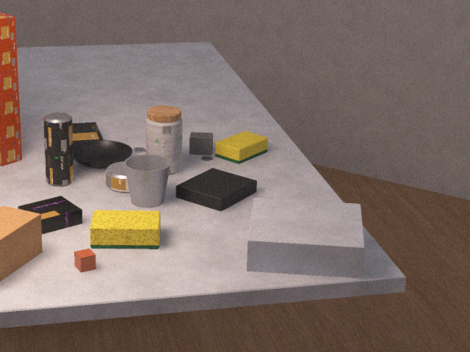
- measured depth of the block located at <85, 260>: 163 cm
- the bowl located at <100, 153> ↔ the block located at <85, 260> distance: 52 cm
- the bowl located at <100, 153> vs the sponge located at <125, 229> nearer: the sponge
- true distance pixel <288, 125> to the sponge located at <125, 229>: 271 cm
- pixel <192, 97> depth: 250 cm
- depth to pixel <291, 95>: 431 cm
- real distance pixel <76, 144> to the cup located at <147, 179>: 35 cm
